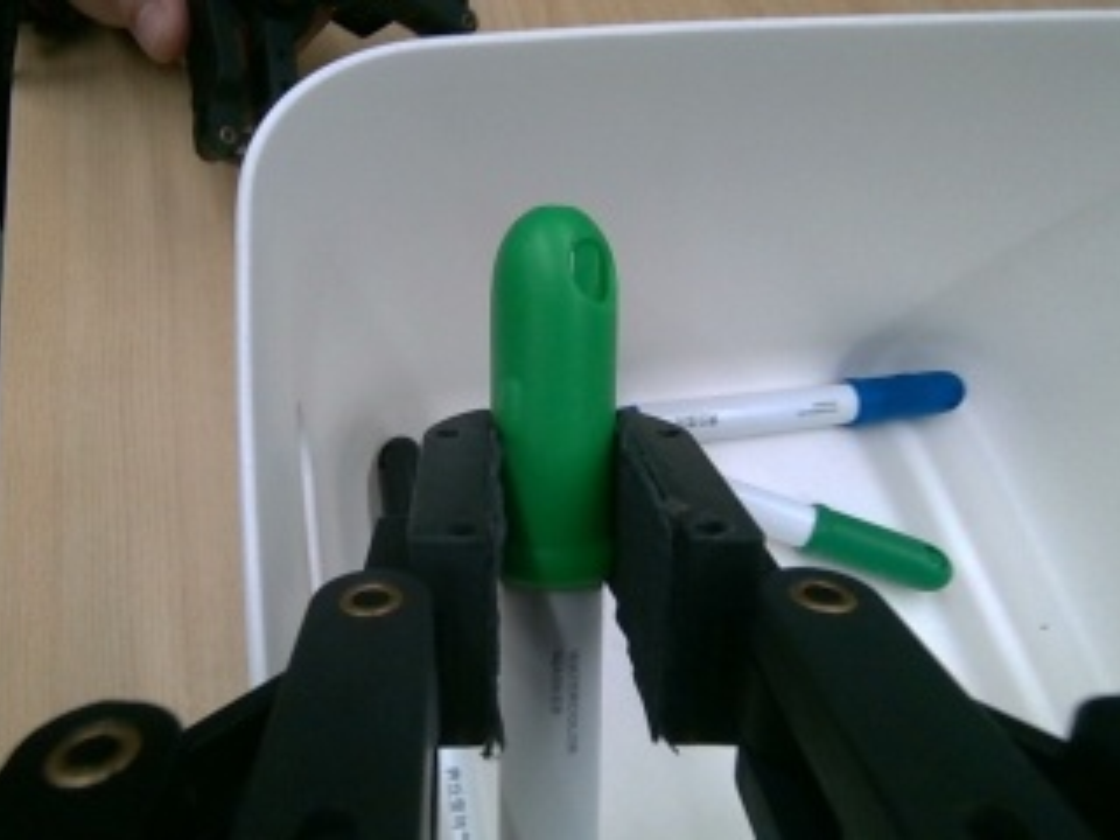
If I put my fingers on the right side of the blue-capped marker at x=862, y=400, from the camera's view, are they between the blue-capped marker at x=862, y=400 and the green marker at x=554, y=299? Answer: no
Suppose the blue-capped marker at x=862, y=400 leans over sideways onto the green marker at x=554, y=299. Which side of the blue-capped marker at x=862, y=400 should be propped, right or left, camera's view? Answer: left
Assuming the blue-capped marker at x=862, y=400 and the green marker at x=554, y=299 were identical in real size, which would cover more pixels, the green marker at x=554, y=299 or the blue-capped marker at x=862, y=400? Answer: the green marker
